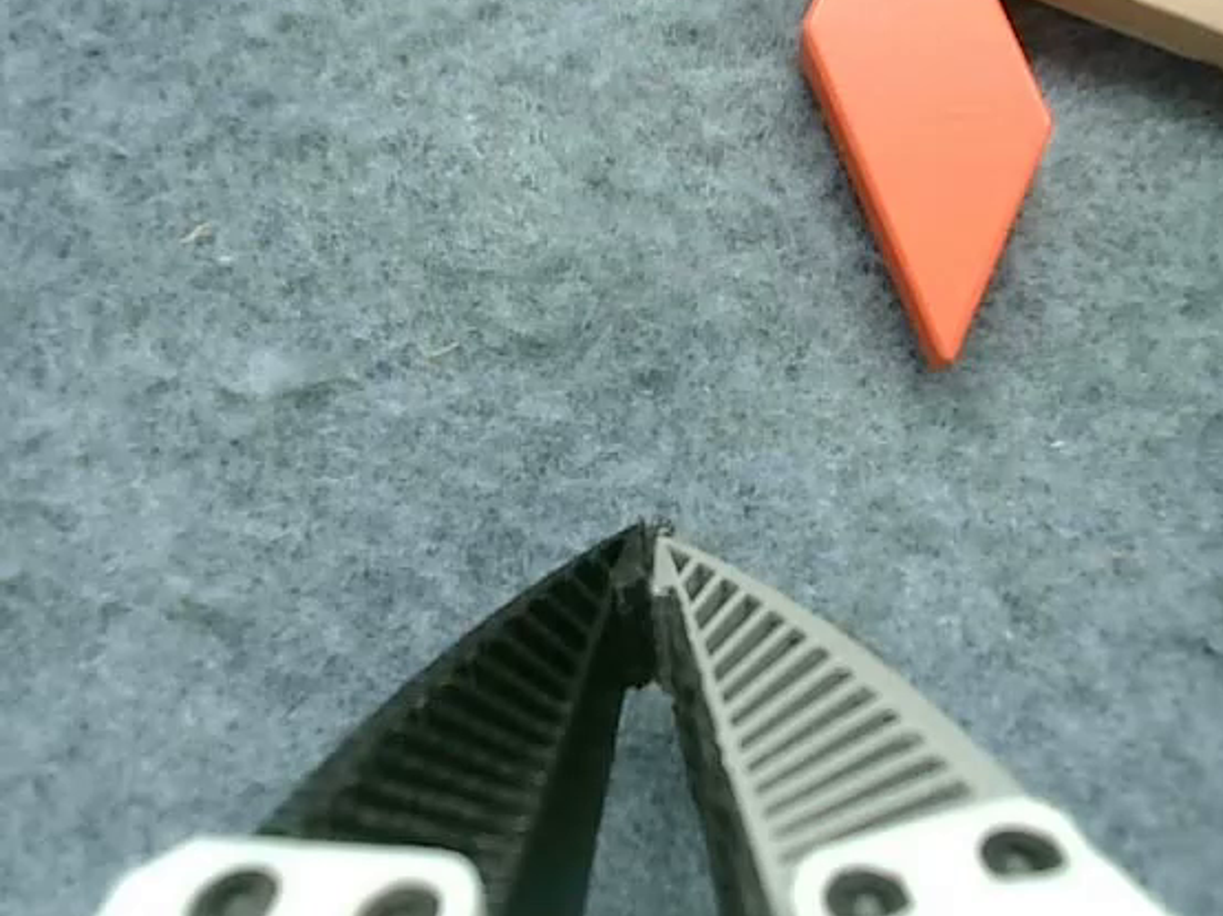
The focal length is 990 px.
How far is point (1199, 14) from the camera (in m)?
0.127
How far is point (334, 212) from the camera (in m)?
0.141
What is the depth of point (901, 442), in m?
0.133
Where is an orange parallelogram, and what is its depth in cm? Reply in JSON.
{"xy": [928, 100], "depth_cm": 12.8}
